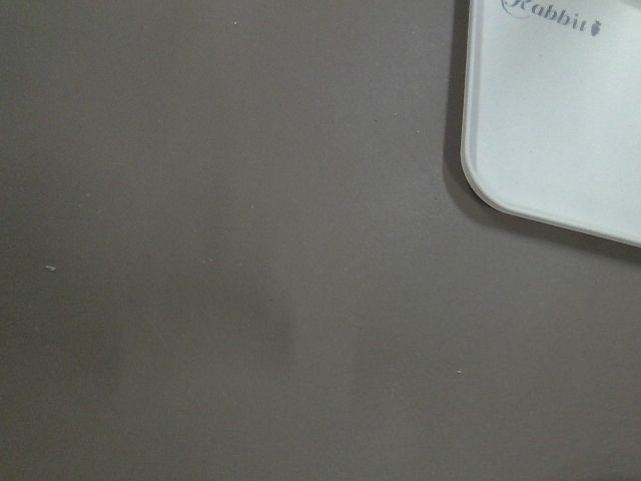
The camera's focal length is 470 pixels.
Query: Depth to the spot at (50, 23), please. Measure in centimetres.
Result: 24.6
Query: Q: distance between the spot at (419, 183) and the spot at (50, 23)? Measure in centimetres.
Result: 22.1
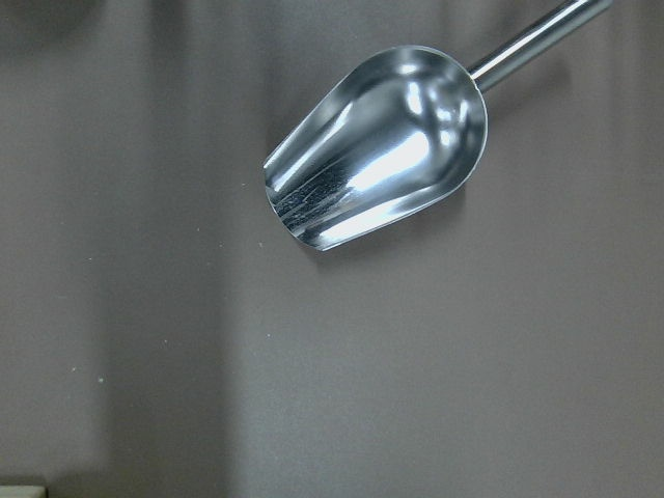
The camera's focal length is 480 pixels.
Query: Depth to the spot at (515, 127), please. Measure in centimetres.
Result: 33.4
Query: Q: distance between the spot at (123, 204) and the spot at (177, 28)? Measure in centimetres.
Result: 12.4
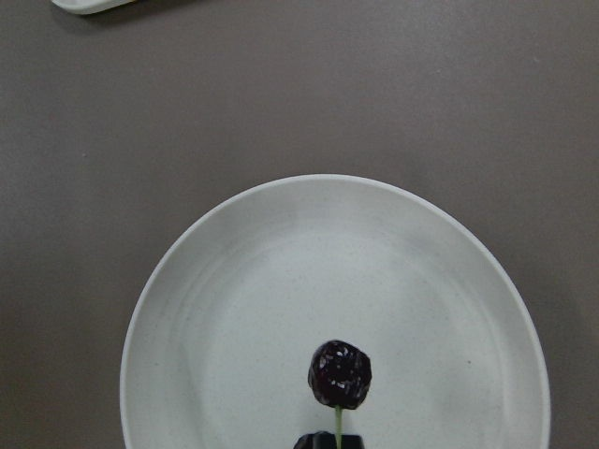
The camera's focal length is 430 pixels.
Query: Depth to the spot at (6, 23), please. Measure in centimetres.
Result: 31.0
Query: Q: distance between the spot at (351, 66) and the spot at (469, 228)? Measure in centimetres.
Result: 11.6
